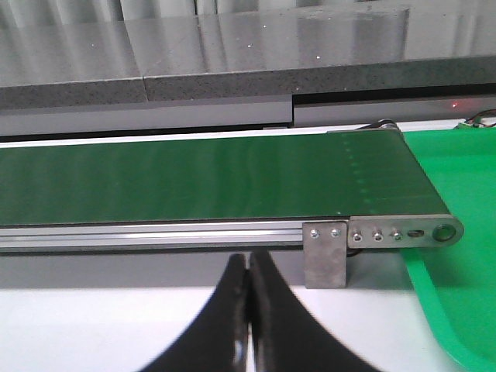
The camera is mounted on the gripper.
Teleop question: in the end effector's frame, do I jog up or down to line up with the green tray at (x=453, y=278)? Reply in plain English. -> In the gripper frame, pointing straight at the green tray at (x=453, y=278) requires the gripper to move down.
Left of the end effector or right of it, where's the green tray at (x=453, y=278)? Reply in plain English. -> Relative to my fingers, the green tray at (x=453, y=278) is on my right.
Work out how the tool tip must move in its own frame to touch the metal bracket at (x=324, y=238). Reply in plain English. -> The fingertips will meet the metal bracket at (x=324, y=238) after a gripper-frame move of 57 mm right, 73 mm down and 155 mm forward.
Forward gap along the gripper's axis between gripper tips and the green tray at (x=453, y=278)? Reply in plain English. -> The forward distance from the fingertips along the gripper's axis to the green tray at (x=453, y=278) is 156 mm.
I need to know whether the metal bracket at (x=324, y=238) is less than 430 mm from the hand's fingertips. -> yes
